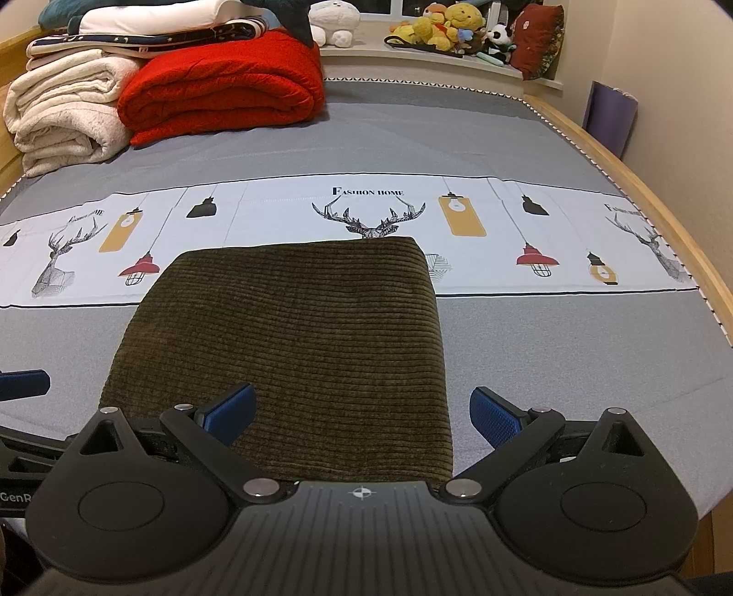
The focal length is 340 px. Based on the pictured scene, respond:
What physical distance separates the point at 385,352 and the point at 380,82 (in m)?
1.234

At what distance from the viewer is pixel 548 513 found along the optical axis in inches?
1.78

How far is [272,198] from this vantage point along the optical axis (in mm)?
573

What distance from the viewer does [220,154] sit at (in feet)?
2.313

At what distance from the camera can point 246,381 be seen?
284 mm

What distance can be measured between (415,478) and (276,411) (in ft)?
0.408

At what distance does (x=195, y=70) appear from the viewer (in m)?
0.617

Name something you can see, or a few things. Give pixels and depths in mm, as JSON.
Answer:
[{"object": "red quilt", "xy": [220, 87], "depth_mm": 671}]

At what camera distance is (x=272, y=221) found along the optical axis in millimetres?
526

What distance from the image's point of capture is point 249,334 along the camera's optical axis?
312 mm

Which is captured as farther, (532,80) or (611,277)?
(532,80)

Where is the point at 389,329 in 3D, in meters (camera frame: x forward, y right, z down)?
(0.328, 0.026, 0.020)

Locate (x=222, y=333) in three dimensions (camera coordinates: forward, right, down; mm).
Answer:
(305, -131, 24)

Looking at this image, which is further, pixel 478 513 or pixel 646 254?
pixel 646 254

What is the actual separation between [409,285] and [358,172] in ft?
1.231

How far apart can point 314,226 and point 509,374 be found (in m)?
0.353

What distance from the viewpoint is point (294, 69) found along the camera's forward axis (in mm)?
692

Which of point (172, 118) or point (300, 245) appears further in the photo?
point (172, 118)
